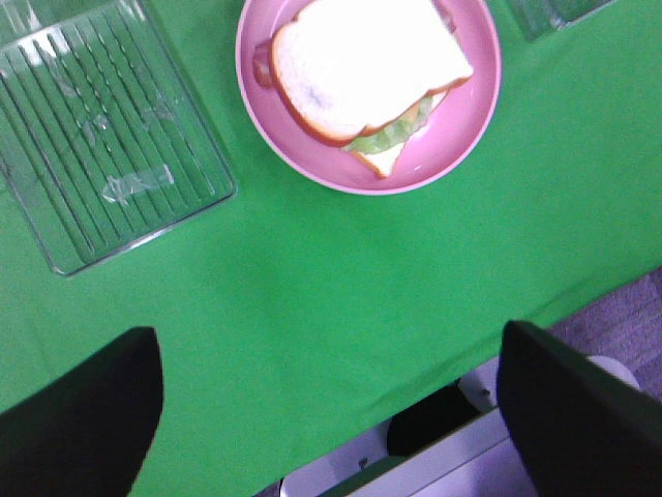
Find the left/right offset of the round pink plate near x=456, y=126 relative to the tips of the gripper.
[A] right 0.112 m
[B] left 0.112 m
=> A
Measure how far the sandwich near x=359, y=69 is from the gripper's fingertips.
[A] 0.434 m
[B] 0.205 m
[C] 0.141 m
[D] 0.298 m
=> D
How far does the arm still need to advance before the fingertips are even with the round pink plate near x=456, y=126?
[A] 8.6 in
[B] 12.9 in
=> B
